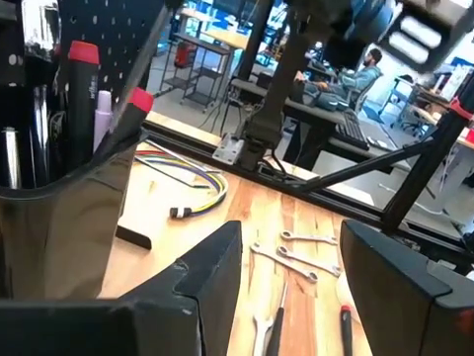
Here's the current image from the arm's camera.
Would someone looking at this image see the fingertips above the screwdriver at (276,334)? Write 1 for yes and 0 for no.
1.
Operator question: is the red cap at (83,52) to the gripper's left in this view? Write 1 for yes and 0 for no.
1
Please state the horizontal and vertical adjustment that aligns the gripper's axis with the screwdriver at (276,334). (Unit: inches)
You'd move 0.3 inches right and 10.4 inches down.
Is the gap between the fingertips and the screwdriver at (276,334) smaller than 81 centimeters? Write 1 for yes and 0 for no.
1
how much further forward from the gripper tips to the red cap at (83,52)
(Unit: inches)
Close to 3.3 inches.
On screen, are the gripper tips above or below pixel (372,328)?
The gripper tips appear above pixel (372,328) in the image.
